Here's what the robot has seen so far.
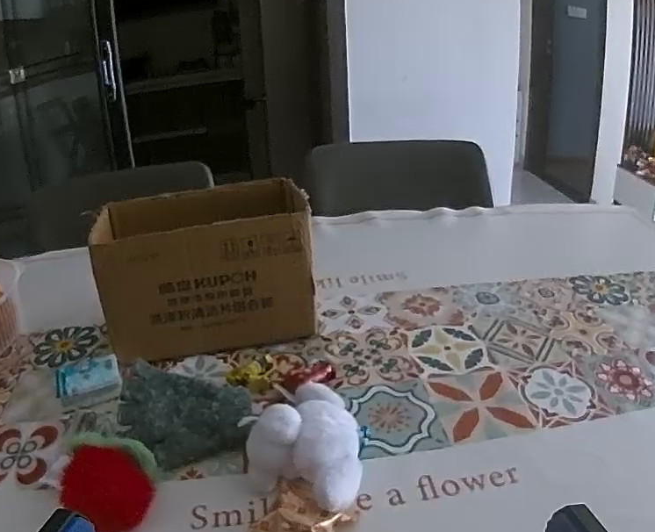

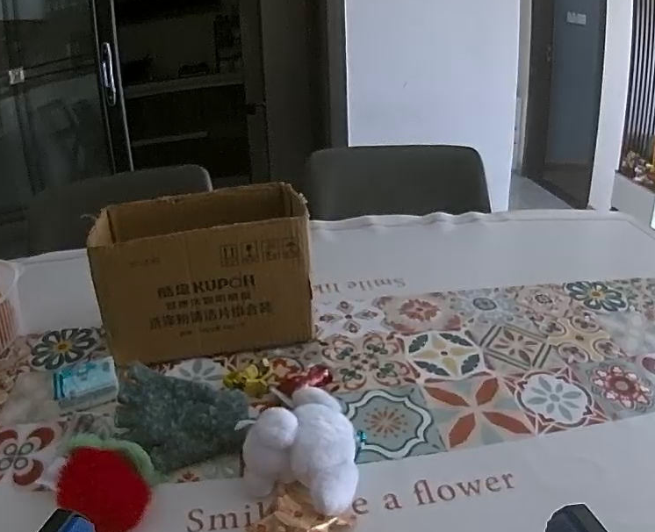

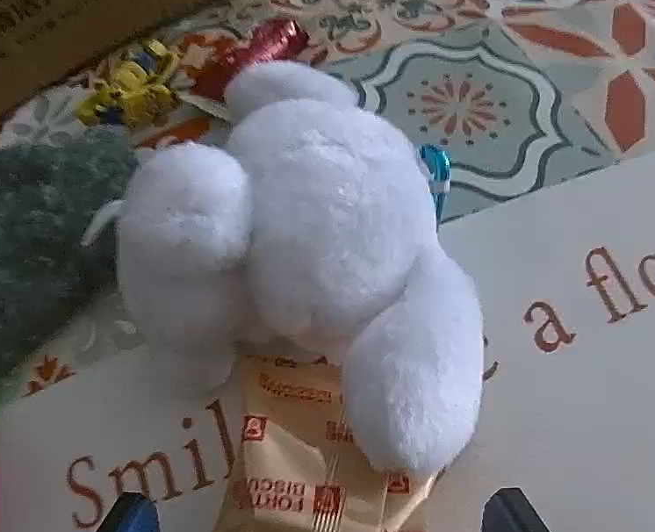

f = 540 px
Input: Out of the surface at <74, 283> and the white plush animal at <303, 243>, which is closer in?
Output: The white plush animal at <303, 243>
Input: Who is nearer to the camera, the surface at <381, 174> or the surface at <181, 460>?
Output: The surface at <381, 174>
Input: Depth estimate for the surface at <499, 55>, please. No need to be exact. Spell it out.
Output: Twenty-two centimetres
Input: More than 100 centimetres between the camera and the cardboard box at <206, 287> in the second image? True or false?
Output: False
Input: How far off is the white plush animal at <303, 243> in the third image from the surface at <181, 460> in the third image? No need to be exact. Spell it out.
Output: Eight centimetres
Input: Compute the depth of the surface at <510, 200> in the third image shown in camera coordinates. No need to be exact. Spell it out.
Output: Eighteen centimetres
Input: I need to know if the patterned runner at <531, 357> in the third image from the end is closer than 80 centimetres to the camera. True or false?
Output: True
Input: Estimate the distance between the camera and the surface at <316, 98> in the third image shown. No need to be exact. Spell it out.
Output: Seventeen centimetres
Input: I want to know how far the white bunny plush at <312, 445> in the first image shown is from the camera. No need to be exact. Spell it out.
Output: Thirty-nine centimetres
